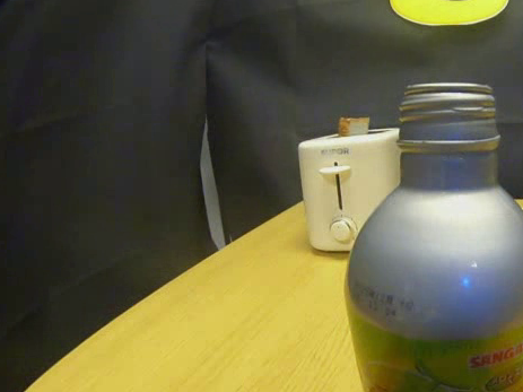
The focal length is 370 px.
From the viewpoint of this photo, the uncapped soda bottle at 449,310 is 0.07 meters away.
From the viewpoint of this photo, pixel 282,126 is 0.84 meters away.
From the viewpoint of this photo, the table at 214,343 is 0.32 meters away.
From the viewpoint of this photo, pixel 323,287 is 0.38 meters away.
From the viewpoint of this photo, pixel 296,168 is 0.85 meters away.
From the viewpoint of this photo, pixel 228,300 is 0.41 meters away.
